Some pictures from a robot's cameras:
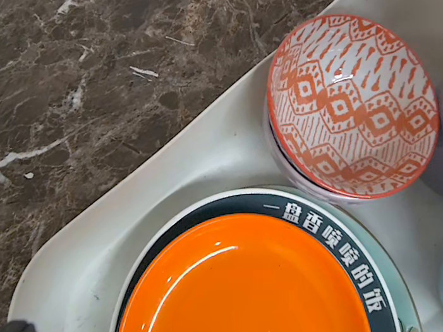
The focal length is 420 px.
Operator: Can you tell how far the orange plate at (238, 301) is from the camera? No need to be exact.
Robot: I'd estimate 28 cm.
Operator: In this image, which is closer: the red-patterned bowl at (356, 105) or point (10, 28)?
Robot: The closer one is the red-patterned bowl at (356, 105).
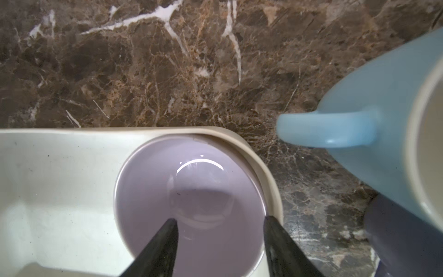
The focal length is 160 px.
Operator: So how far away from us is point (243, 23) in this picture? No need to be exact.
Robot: It's about 15 cm away.
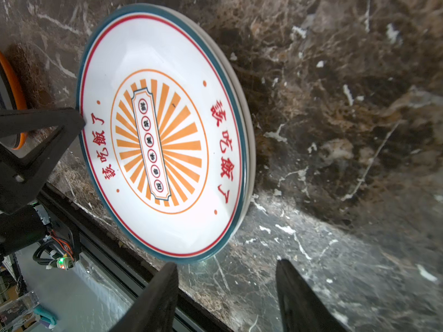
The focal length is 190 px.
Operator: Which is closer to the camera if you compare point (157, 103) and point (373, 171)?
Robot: It's point (373, 171).
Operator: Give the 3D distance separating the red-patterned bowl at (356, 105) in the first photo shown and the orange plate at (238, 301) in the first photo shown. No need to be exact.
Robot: Roughly 15 cm in a straight line.
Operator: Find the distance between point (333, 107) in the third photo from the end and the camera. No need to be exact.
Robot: 31 cm or so.
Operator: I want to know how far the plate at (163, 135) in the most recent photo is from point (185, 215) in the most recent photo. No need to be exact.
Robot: They're about 6 cm apart.
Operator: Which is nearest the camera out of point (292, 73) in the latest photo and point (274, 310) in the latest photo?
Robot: The closer one is point (292, 73) in the latest photo.
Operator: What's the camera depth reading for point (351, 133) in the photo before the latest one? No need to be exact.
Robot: Depth: 6 cm.
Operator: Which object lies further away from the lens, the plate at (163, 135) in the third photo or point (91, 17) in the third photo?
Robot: Probably point (91, 17) in the third photo.
